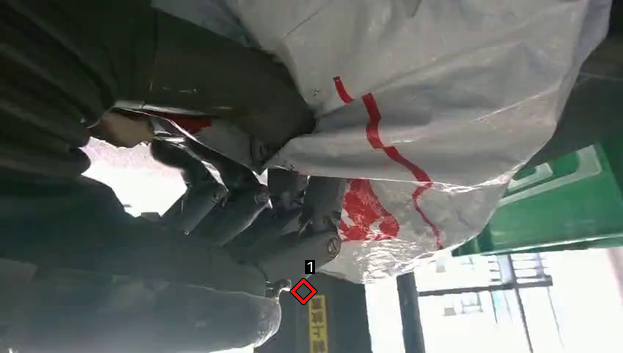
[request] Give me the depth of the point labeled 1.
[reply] Approx. 40.7 cm.
